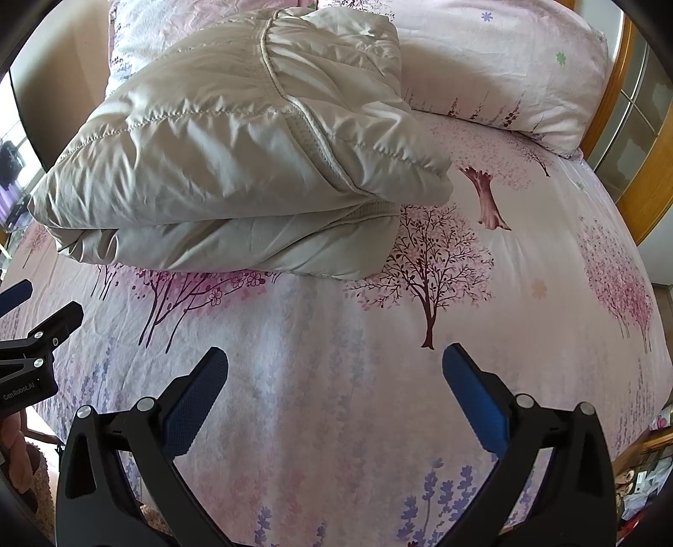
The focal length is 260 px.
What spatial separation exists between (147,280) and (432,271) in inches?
8.97

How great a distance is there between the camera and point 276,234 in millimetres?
142

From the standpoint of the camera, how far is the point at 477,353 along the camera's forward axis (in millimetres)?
152

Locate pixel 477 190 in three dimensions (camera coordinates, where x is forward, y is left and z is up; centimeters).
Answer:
(23.7, -15.0, 9.0)

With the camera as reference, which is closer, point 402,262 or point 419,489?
point 419,489

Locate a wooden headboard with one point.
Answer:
(567, 3)

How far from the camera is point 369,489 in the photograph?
107 mm

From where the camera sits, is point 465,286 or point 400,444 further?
point 465,286

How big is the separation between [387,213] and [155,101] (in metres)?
0.15

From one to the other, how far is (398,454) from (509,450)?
0.307ft

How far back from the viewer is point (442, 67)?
9.86 inches

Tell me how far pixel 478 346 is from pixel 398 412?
0.07 metres

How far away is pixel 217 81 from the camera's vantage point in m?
0.07

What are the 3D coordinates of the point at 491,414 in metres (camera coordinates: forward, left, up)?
(0.064, -0.051, -0.045)

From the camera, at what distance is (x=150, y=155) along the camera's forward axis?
6.8 centimetres

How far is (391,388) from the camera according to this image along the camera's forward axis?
0.14 m

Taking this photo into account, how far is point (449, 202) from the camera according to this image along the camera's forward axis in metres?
0.23
